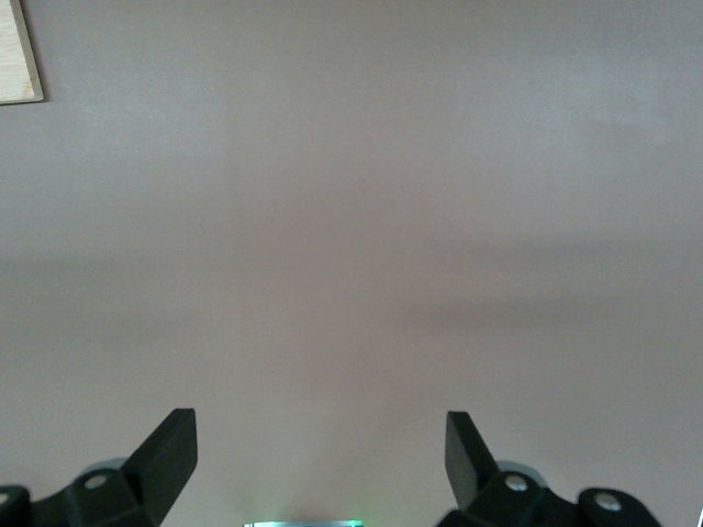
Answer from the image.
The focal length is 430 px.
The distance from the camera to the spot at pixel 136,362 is 0.614 m.
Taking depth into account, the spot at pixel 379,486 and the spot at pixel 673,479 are 0.484 m apart.
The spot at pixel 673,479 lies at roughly 0.693 m from the camera.
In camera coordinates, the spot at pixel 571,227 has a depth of 0.581 m.
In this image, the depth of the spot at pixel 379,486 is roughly 0.682 m.
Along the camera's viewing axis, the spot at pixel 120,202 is 0.555 m out.
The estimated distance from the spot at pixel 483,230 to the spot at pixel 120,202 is 0.486 m.
